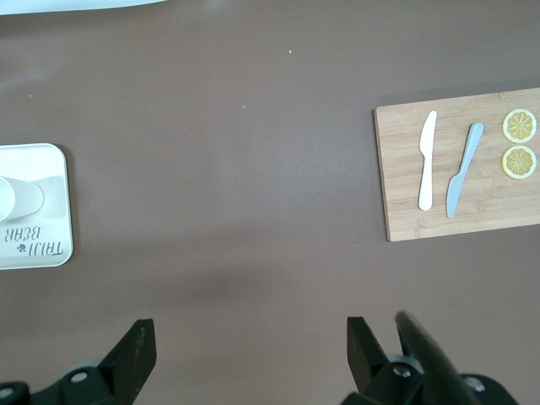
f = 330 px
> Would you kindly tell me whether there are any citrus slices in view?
Yes, there are two round yellow citrus slices.
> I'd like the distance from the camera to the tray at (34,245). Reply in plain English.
The tray at (34,245) sits about 58.4 cm away.
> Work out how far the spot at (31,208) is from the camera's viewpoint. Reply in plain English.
I'd say 55.9 cm.
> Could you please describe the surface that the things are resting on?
They are resting on a plain, smooth, greyish-brown surface.
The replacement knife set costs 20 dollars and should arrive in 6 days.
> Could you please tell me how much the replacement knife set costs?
20 dollars
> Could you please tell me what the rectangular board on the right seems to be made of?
It seems to be made of wood.
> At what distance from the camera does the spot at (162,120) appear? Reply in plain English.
57.9 cm, roughly.
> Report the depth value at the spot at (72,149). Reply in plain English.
Depth: 58.1 cm.
